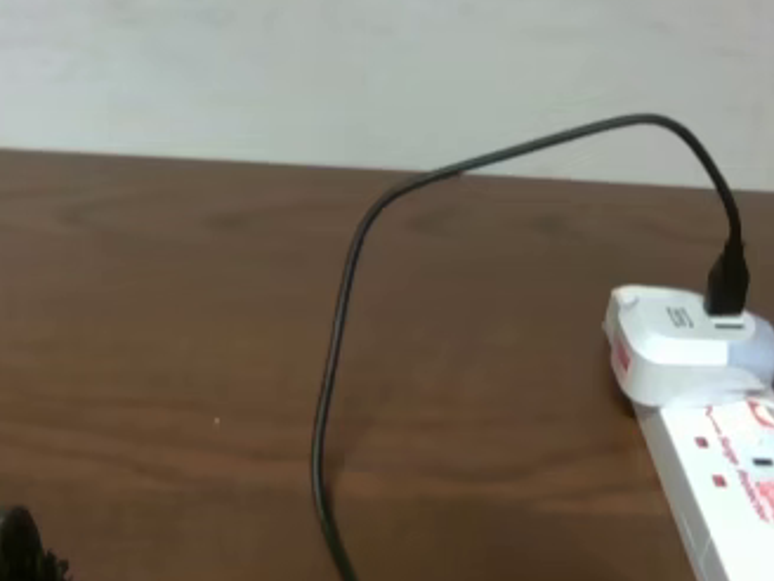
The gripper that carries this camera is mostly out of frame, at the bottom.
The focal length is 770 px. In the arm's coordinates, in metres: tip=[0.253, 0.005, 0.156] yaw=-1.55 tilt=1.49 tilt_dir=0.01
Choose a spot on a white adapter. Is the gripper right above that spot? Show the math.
White adapter: pixel (746, 485)
Spot straight below the gripper: below the picture
Gap right in the picture ≈ 0.135 m
Gap up in the picture ≈ 0.158 m
Picture right, in the arm's axes = (cos(yaw), sin(yaw)) = (cos(-1.55), sin(-1.55)) = (0.021, -1.000)
Picture up, in the arm's axes = (-sin(yaw), cos(yaw)) = (1.000, 0.021)
Move = gap right × picture right + gap up × picture up = 0.135 × (0.021, -1.000) + 0.158 × (1.000, 0.021) = (0.161, -0.132) m
Goal = tip + move = (0.253, 0.005) + (0.161, -0.132) = (0.414, -0.127) m
Length of the move = √(0.161² + (-0.132)²) = 0.208 m
Lined up (within 0.02 m)? 0.208 ≥ 0.02, so no
